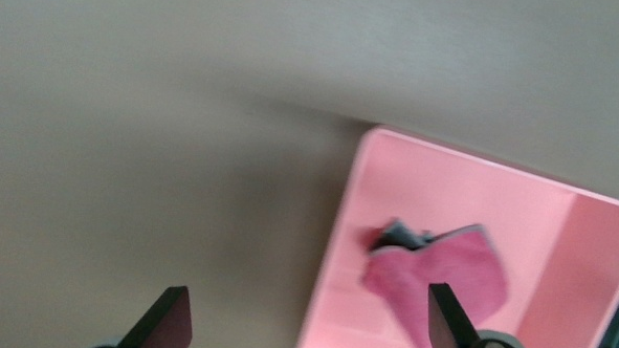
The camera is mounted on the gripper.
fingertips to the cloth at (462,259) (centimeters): 30
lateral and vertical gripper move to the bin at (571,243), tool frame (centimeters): right: 25, then down: 7
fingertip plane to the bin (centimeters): 24
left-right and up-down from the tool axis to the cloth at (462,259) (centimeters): right: 14, then down: 9
